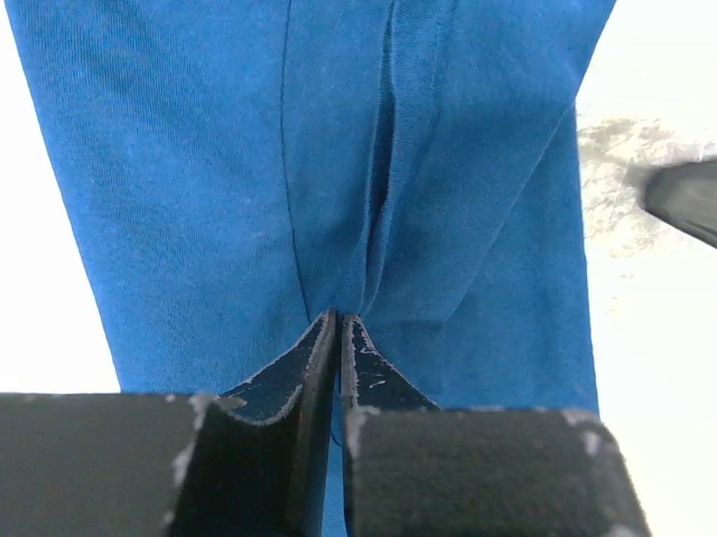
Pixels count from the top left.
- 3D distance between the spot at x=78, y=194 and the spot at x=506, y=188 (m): 0.154
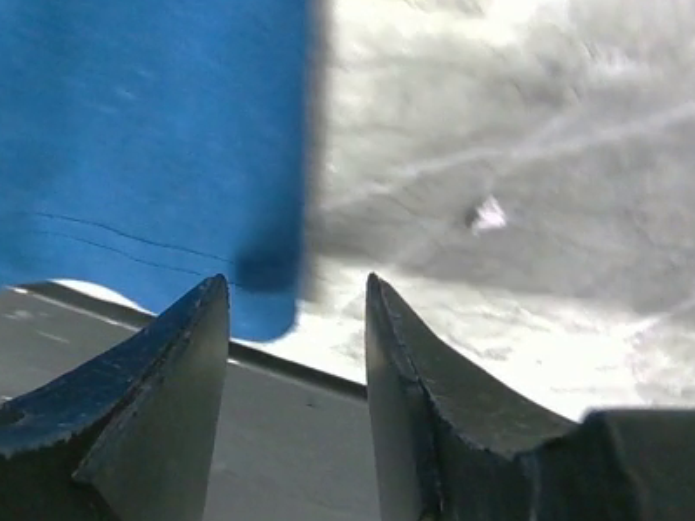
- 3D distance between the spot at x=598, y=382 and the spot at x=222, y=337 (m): 0.095
